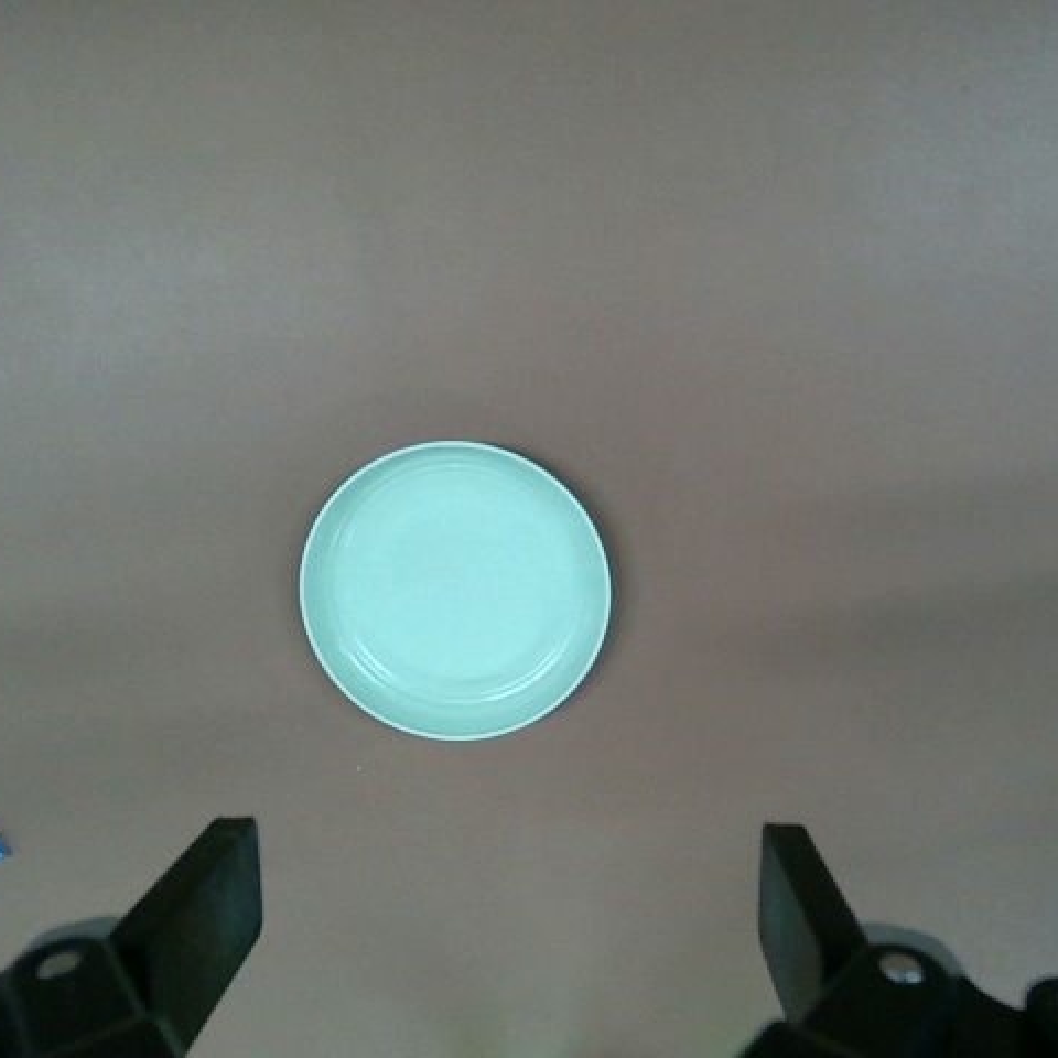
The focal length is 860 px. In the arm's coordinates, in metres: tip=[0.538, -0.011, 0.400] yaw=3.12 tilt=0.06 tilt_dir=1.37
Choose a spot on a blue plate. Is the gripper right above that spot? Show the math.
Blue plate: pixel (452, 571)
Spot straight below the gripper: (558, 517)
Error right in the picture ≈ -0.070 m
Error up in the picture ≈ -0.038 m
Picture right, in the arm's axes = (cos(yaw), sin(yaw)) = (cos(3.12), sin(3.12)) = (-1.000, 0.022)
Picture up, in the arm's axes = (-sin(yaw), cos(yaw)) = (-0.022, -1.000)
Move = error right · picture right + error up · picture up = -0.070 · (-1.000, 0.022) + (-0.038) · (-0.022, -1.000) = (0.071, 0.036) m
Target = tip + move = (0.538, -0.011) + (0.071, 0.036) = (0.609, 0.025) m
Length of the move = √(0.071² + 0.036²) = 0.080 m
Lined up (within 0.02 m)? 0.080 ≥ 0.02, so no
